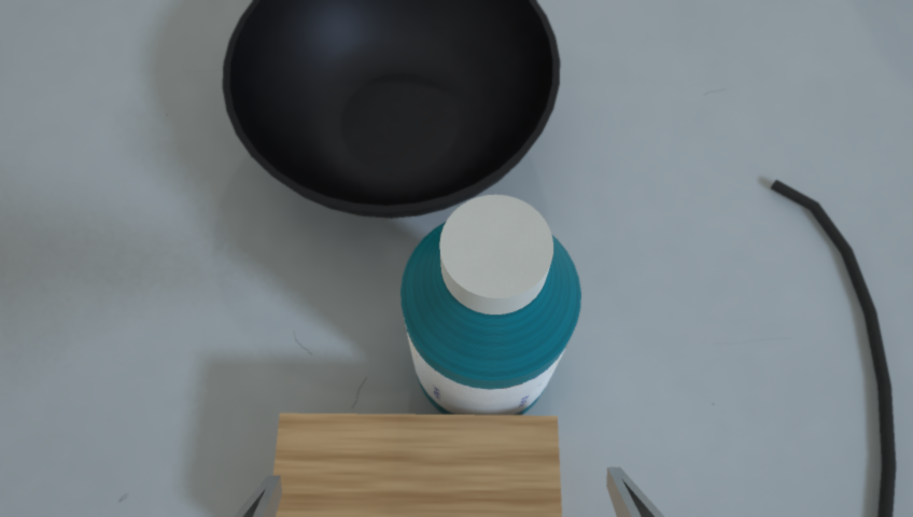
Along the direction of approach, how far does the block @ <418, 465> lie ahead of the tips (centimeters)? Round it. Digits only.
7
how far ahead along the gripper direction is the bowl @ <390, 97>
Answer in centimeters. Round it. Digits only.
20
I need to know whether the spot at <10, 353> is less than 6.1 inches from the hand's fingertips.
no
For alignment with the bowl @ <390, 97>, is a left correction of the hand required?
yes
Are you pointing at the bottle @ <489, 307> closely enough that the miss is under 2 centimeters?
no
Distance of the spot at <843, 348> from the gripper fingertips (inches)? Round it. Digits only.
8
